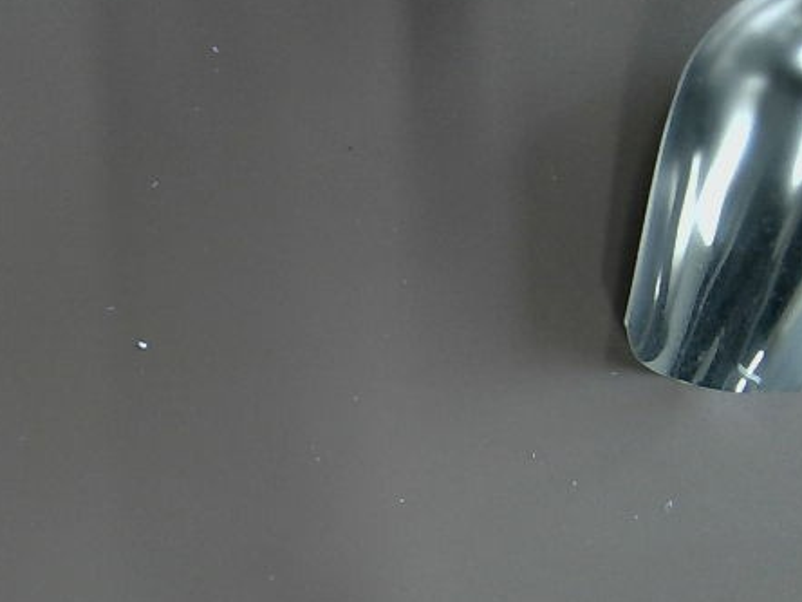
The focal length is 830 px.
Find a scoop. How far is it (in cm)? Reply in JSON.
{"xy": [739, 306], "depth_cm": 29.5}
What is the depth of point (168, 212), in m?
0.330
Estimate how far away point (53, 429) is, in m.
0.340
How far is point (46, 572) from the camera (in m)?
0.345
